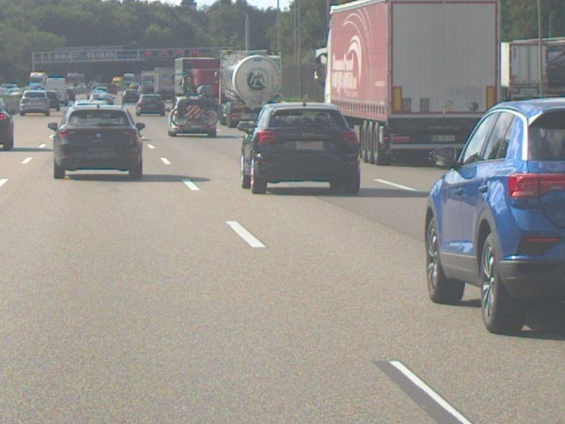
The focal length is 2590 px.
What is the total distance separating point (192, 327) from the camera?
1754 cm

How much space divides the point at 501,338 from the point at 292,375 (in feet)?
9.09

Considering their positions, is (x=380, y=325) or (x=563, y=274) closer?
(x=563, y=274)

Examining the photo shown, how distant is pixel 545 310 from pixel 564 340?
0.95 feet

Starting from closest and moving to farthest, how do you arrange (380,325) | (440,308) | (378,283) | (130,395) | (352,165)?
(130,395) < (380,325) < (440,308) < (378,283) < (352,165)

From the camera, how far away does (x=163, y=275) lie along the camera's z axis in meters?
22.8

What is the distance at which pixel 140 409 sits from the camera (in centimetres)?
1299

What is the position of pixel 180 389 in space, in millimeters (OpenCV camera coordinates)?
(-542, 938, 13835)

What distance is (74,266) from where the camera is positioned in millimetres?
23836

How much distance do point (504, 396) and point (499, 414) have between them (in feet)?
2.96

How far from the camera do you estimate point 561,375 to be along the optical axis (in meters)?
14.7

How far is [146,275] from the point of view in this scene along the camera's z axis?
22.8 m

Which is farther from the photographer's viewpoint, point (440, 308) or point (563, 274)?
point (440, 308)

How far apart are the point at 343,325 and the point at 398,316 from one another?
1000 millimetres

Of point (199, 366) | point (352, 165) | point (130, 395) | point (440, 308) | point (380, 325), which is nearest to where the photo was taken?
point (130, 395)

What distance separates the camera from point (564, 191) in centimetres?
1567

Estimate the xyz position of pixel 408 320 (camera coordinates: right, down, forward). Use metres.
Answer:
(0.87, 0.75, 18.29)

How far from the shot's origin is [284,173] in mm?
42189

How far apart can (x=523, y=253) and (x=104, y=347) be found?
8.90 ft

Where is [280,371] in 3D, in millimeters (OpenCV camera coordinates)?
(-8, 899, 14817)

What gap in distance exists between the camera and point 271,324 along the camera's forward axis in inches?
698

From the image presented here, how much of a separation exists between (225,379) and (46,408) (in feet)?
5.29
